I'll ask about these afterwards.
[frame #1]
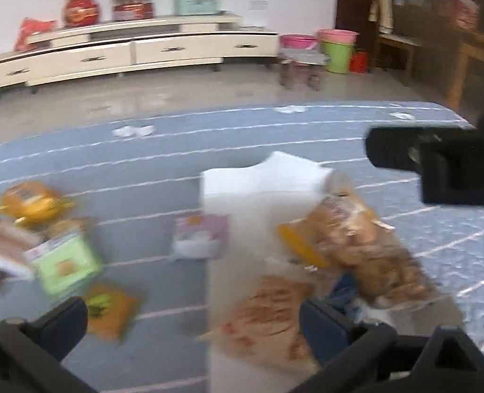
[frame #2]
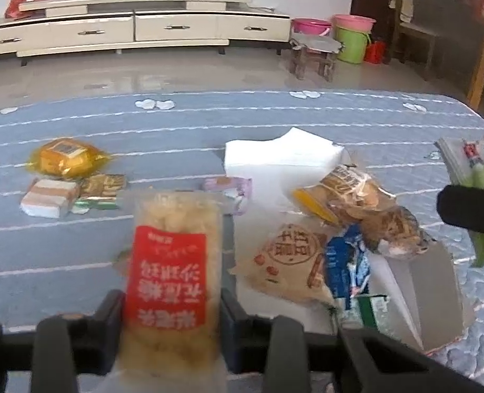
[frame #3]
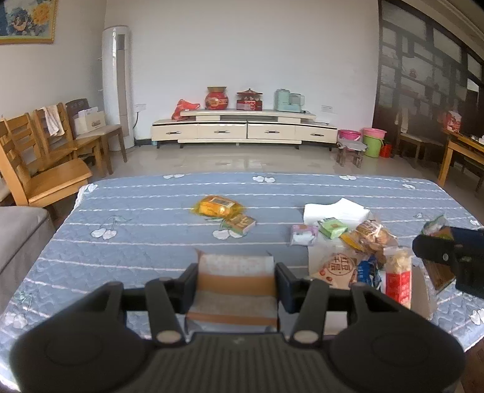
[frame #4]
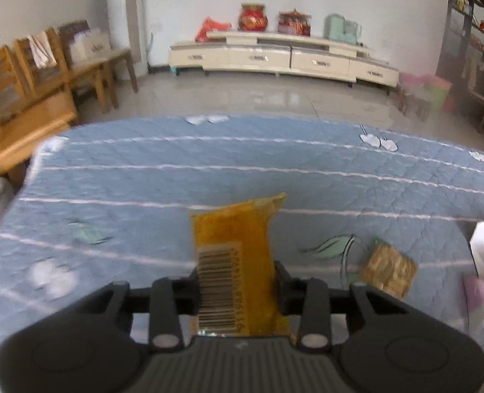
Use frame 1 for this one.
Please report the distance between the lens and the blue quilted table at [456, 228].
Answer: The blue quilted table at [456, 228] is at a depth of 0.39 meters.
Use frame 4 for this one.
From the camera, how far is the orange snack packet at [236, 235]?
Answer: The orange snack packet at [236, 235] appears at a camera distance of 0.12 meters.
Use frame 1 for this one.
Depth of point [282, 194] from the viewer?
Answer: In camera coordinates, point [282, 194] has a depth of 0.40 meters.
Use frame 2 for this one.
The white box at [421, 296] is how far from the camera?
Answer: The distance from the camera to the white box at [421, 296] is 0.30 meters.
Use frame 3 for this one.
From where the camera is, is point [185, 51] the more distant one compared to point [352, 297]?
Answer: yes
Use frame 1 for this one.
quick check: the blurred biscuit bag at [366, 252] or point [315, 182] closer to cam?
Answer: From the camera's viewpoint, the closer of the blurred biscuit bag at [366, 252] and point [315, 182] is the blurred biscuit bag at [366, 252].
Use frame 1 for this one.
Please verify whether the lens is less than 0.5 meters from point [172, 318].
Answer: yes
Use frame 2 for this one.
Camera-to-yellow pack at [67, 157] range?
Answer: Seen from the camera, the yellow pack at [67, 157] lies at a depth of 0.38 meters.
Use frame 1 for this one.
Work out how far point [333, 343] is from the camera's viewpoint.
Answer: The camera's distance to point [333, 343] comes out to 0.10 meters.
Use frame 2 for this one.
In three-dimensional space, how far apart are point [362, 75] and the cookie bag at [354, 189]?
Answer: The straight-line distance between point [362, 75] and the cookie bag at [354, 189] is 2.50 meters.
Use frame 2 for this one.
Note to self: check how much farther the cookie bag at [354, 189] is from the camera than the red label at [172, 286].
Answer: Measured from the camera, the cookie bag at [354, 189] sits behind the red label at [172, 286] by 0.26 meters.
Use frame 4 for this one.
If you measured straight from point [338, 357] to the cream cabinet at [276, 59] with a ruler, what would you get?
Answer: The distance of point [338, 357] from the cream cabinet at [276, 59] is about 2.44 meters.
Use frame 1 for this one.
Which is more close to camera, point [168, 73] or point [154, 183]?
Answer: Looking at point [168, 73] and point [154, 183], what sits nearer the lens is point [154, 183].
